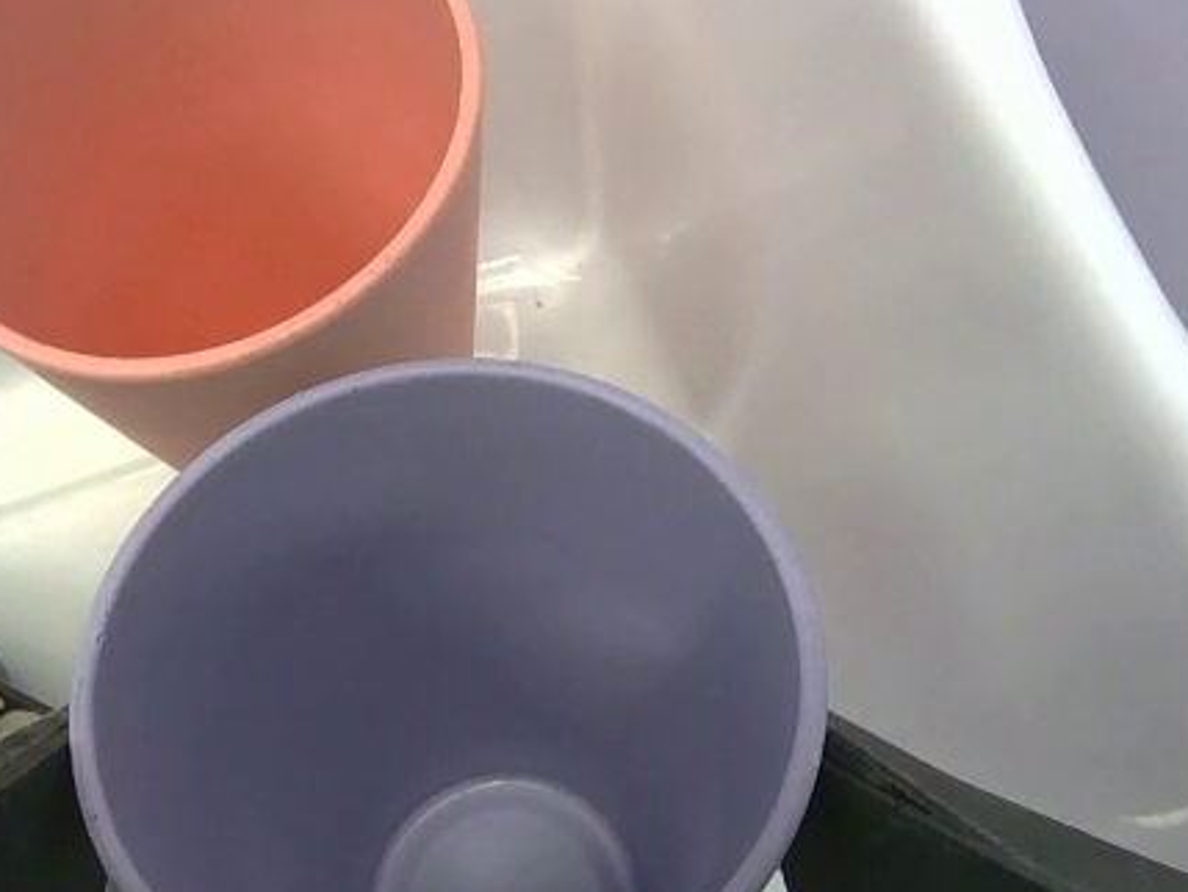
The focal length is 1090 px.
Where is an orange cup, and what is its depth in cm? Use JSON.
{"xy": [189, 126], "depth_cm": 19.6}
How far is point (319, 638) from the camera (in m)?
0.16
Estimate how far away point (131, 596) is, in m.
0.13
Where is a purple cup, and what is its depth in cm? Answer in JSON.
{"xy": [447, 716], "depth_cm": 18.4}
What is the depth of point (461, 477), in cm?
15.4
